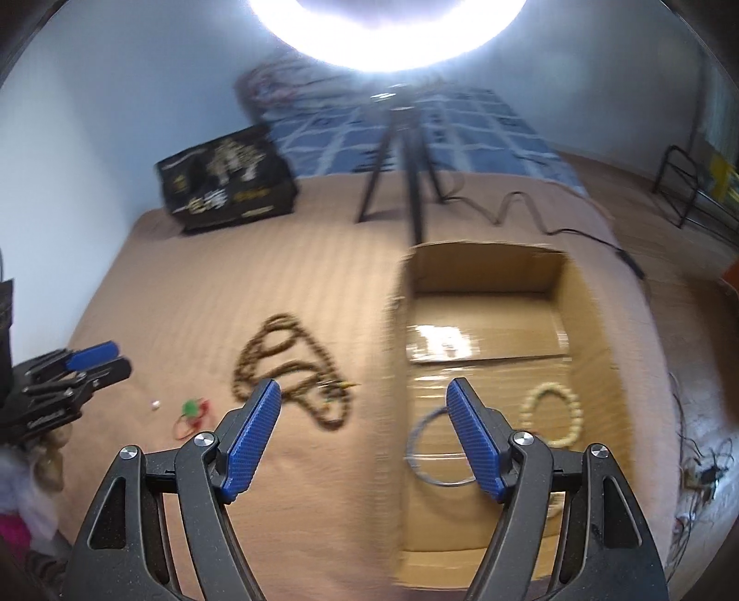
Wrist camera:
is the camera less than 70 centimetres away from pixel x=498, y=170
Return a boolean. true
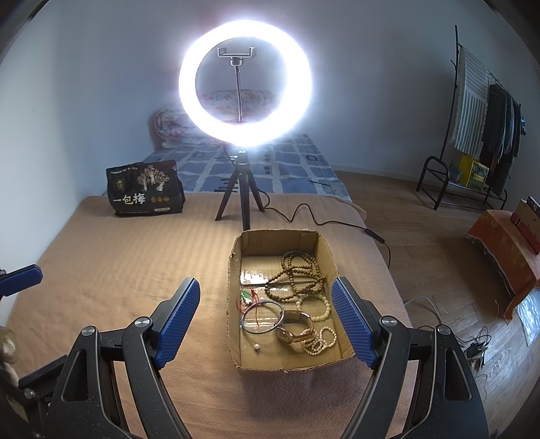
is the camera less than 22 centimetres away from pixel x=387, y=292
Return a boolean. false
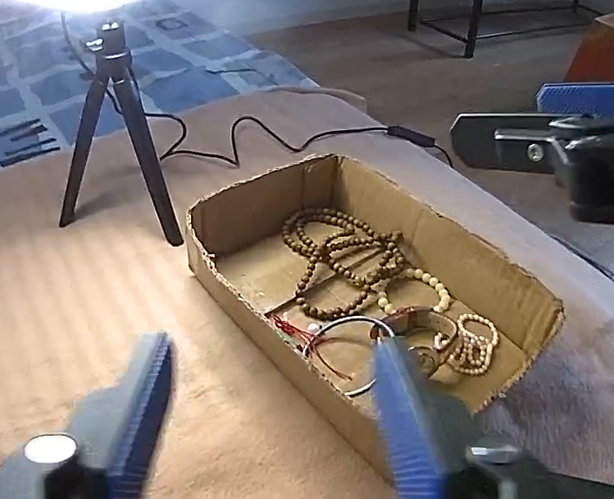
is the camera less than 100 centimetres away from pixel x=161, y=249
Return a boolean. true
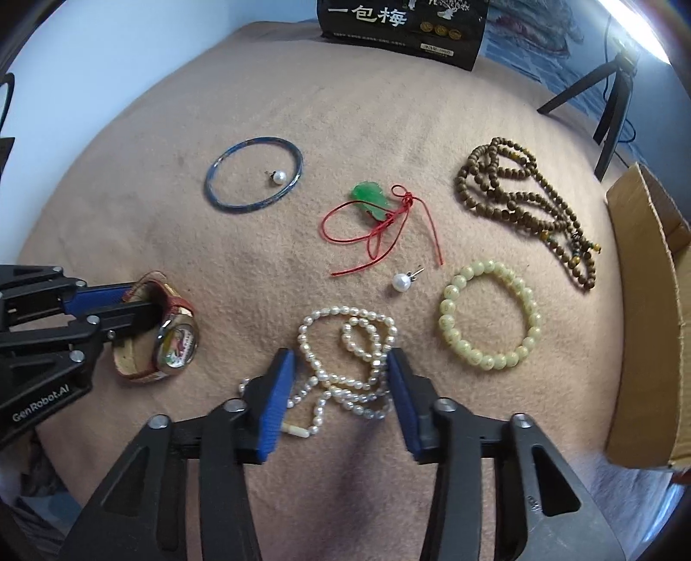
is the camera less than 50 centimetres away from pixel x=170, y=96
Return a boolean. true
